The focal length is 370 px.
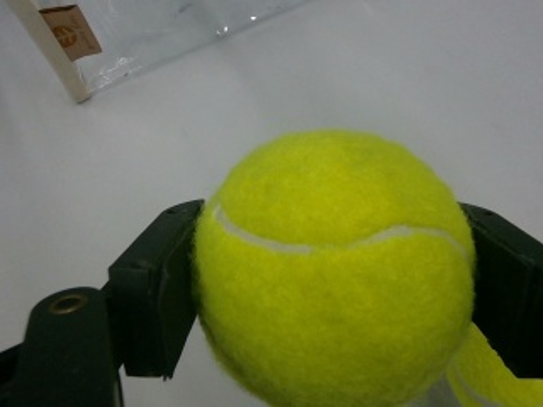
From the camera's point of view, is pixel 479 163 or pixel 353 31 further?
pixel 353 31

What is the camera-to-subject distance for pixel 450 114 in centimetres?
22.3

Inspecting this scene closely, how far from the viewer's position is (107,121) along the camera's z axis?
0.759 feet

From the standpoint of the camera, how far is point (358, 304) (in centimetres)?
6.3

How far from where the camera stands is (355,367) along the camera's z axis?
6.3cm

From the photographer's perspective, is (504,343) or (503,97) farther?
(503,97)

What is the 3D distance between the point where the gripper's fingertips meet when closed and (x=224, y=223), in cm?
4.5

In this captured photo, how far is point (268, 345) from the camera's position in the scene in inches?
2.61

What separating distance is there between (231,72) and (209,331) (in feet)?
0.648

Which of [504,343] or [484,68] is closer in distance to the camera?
[504,343]

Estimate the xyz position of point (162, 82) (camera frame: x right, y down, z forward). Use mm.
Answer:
(-69, -77, 239)

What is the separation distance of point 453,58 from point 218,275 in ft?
0.776

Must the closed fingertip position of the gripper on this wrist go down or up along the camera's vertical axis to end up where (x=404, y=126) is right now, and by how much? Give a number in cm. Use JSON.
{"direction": "up", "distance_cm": 5.4}

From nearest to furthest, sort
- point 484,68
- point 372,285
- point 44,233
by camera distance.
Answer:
point 372,285, point 44,233, point 484,68

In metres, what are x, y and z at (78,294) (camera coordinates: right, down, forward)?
(-0.034, 0.016, 0.068)

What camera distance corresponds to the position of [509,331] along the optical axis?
71mm

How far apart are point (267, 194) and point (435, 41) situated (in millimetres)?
230

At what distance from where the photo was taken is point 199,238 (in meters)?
0.080

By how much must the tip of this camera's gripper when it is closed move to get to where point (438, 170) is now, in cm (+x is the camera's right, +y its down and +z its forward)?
(8.3, -2.6, 10.0)

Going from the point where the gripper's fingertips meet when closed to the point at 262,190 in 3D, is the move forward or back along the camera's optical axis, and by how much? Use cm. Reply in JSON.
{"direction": "back", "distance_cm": 4.0}

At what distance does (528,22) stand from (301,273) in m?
0.284

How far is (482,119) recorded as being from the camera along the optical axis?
220 millimetres

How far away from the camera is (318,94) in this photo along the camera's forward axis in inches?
9.11

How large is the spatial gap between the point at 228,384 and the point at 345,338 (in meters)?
0.138

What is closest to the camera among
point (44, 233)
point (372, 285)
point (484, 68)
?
point (372, 285)

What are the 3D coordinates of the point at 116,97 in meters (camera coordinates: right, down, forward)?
(-0.097, -0.066, 0.237)

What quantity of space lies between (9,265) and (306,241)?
0.669ft
